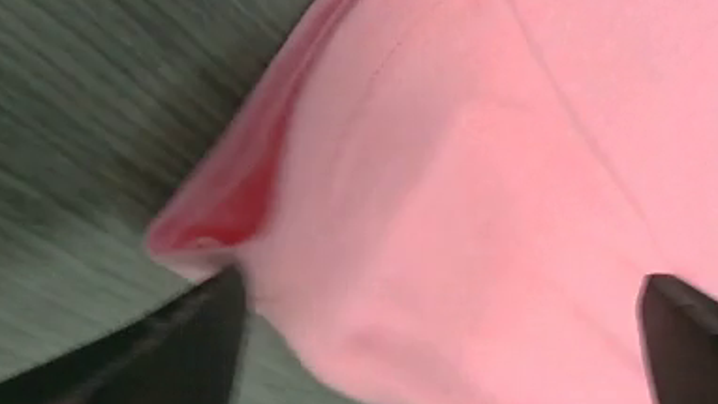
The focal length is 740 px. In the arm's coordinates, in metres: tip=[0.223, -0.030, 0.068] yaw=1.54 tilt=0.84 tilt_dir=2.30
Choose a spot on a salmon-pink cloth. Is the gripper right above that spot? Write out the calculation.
Salmon-pink cloth: pixel (636, 36)
Going straight down, the gripper lands at: (317, 208)
Error right in the picture ≈ 0.123 m
Error up in the picture ≈ 0.034 m
Picture right, in the arm's axes = (cos(yaw), sin(yaw)) = (cos(1.54), sin(1.54)) = (0.031, 1.000)
Picture up, in the arm's axes = (-sin(yaw), cos(yaw)) = (-1.000, 0.031)
Move = error right * picture right + error up * picture up = 0.123 * (0.031, 1.000) + 0.034 * (-1.000, 0.031) = (-0.030, 0.124) m
Target = tip + move = (0.223, -0.030) + (-0.030, 0.124) = (0.193, 0.094) m
Length of the move = sqrt((-0.030)^2 + 0.124^2) = 0.128 m
Lined up (within 0.02 m)? 0.128 >= 0.02, so no
